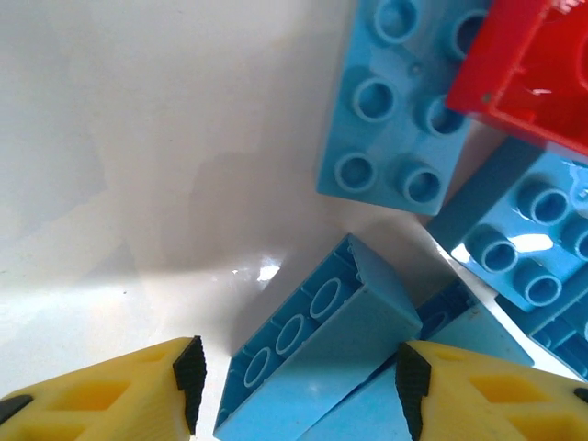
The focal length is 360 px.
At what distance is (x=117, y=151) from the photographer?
103 mm

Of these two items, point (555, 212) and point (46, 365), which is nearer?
point (555, 212)

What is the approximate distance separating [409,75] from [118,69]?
0.245 feet

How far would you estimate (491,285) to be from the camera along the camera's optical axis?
0.096 m

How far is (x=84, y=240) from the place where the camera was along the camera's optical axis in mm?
113

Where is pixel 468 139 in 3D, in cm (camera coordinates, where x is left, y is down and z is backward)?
(-4.8, -2.3, -10.0)

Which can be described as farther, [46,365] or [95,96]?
[46,365]

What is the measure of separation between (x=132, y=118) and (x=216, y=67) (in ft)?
0.091

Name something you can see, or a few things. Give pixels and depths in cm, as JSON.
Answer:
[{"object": "red brick", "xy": [533, 64], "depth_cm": 5.7}, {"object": "square blue brick", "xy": [390, 110], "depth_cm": 7.7}, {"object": "light blue brick", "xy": [322, 358], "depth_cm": 8.9}]

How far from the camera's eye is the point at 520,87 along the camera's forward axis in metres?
0.058

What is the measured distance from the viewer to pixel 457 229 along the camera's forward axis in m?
0.096

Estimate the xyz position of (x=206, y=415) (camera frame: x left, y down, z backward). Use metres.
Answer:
(0.034, 0.076, -0.139)

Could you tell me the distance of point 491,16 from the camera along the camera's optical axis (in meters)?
0.063

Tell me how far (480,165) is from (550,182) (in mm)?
19

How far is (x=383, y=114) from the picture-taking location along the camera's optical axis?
7.8 centimetres

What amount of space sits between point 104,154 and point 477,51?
0.319 ft

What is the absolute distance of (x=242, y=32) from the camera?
0.092 metres
